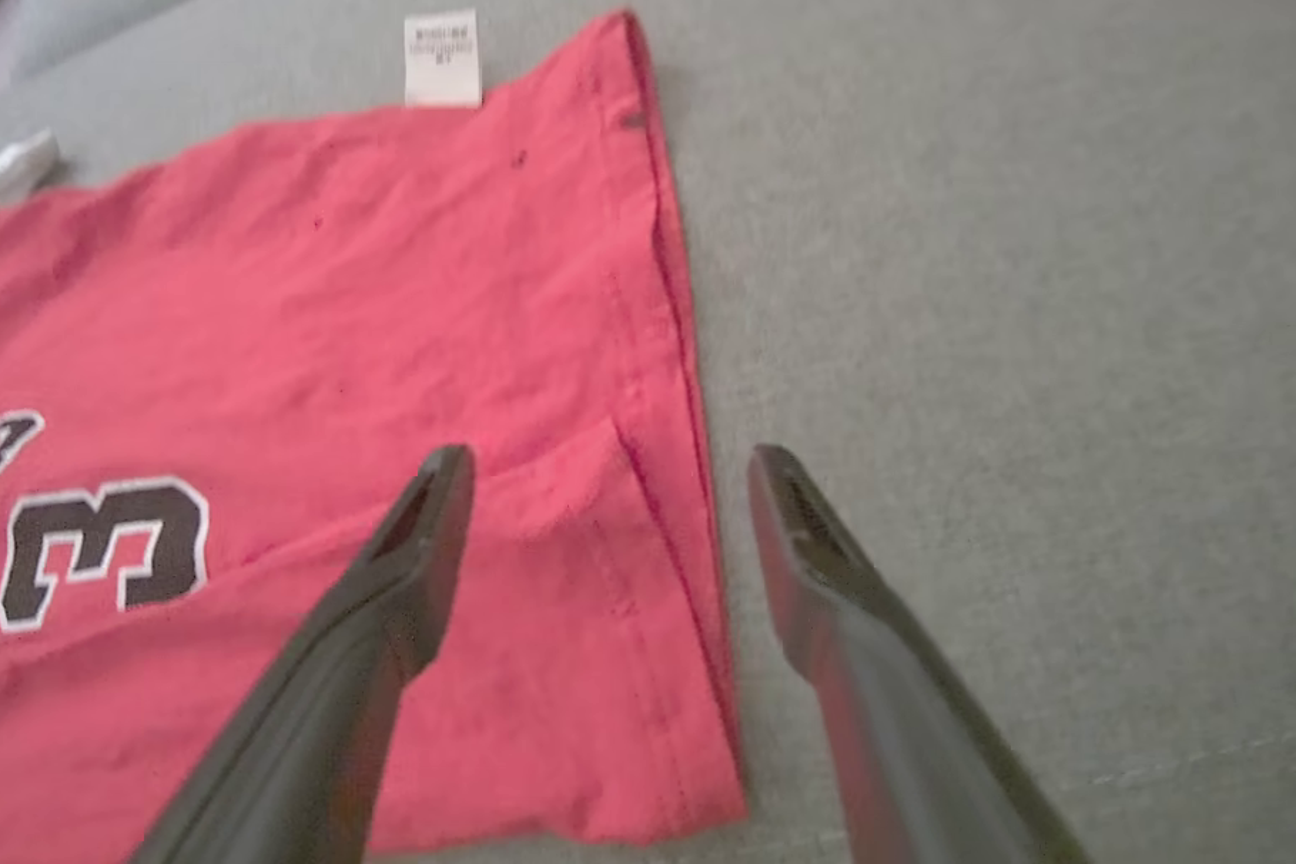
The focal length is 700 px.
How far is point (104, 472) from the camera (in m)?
0.218
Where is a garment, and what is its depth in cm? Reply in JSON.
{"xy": [103, 405], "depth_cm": 22.9}
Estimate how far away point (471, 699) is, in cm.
17.0
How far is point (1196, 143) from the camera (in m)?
0.169
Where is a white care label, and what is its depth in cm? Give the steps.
Position in the image: (438, 34)
Edges: (405, 58), (478, 58)
Span in the image = 478 - 405 = 73 px
Actual span ≈ 2.7 cm
Depth = focal length × actual span / span in the image = 700 × 2.7 / 73 = 25.9 cm
